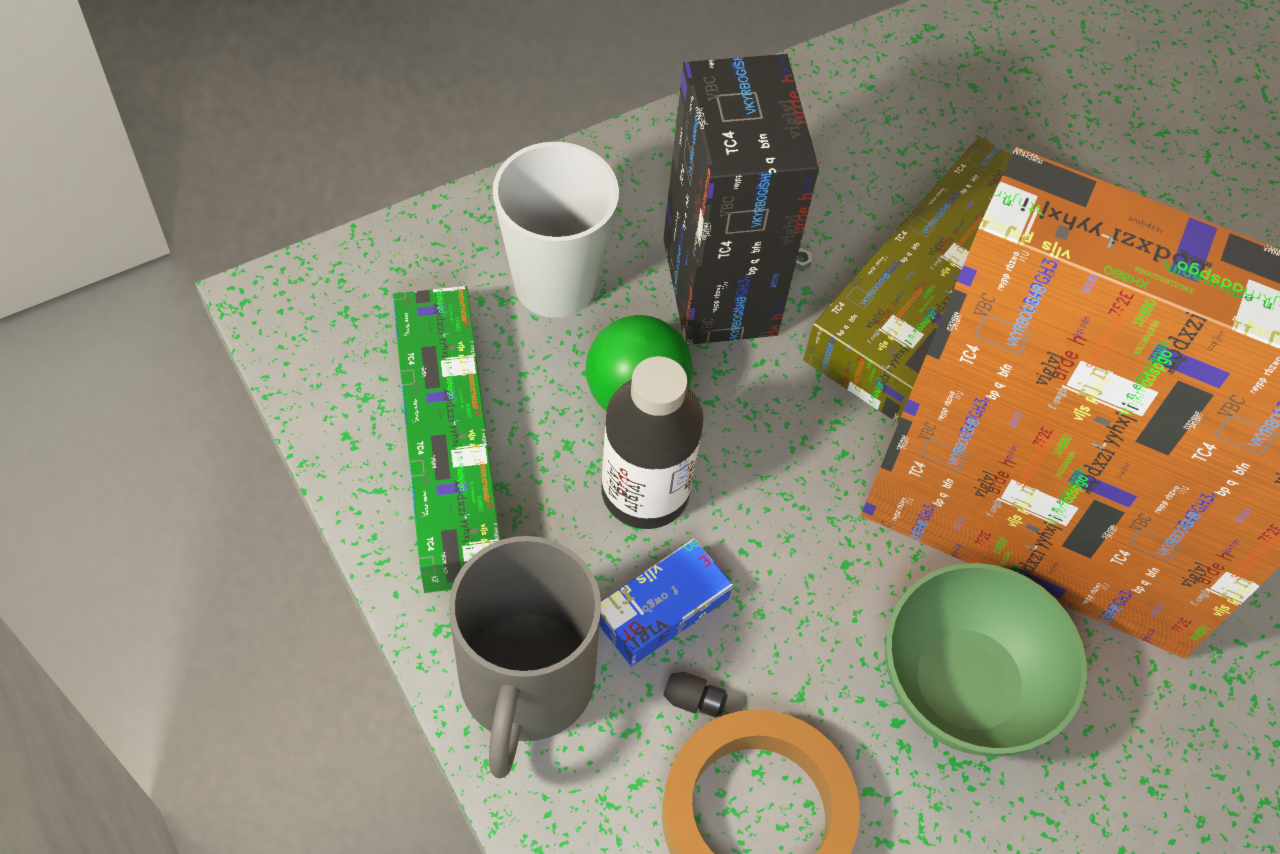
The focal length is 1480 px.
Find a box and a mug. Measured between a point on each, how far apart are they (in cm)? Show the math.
Box: at (663, 602), depth ≈ 85.6 cm
Mug: at (524, 629), depth ≈ 86.2 cm
Gap in the image plane ≈ 8.2 cm
Depth gap = 86.2 − 85.6 = 0.6 cm
Straight-line distance = √(gap in the image plane² + depth gap²) = √(8.2² + 0.6²) = 8.2 cm
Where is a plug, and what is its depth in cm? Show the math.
Pixel: (695, 694)
Edge pixels: (666, 684), (724, 705)
Apparent span = √((724 − 666)² + (705 − 684)²) = 62 px
Physical span ≈ 3.5 cm
Depth = focal length × physical span / apparent span = 1480 × 3.5 / 62 = 83.5 cm
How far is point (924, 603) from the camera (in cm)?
86.4
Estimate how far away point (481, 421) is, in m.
0.89
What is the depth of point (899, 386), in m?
0.92
